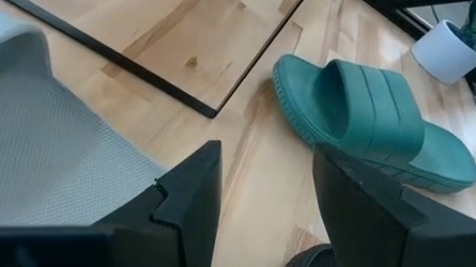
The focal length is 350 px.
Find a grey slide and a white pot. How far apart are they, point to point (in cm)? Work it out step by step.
Grey slide: pixel (10, 159), depth: about 16.2 cm
White pot: pixel (442, 53), depth: about 58.1 cm
Offset across the image: about 46.4 cm
Depth offset = 58.1 - 16.2 = 41.9 cm
Straight-line distance = sqrt(offset across the image^2 + depth offset^2) = sqrt(46.4^2 + 41.9^2) = 62.5 cm
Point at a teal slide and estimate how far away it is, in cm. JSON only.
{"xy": [347, 101], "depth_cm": 28.8}
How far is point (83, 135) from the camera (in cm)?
18.6
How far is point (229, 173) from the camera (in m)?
0.226
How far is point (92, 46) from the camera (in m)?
0.237
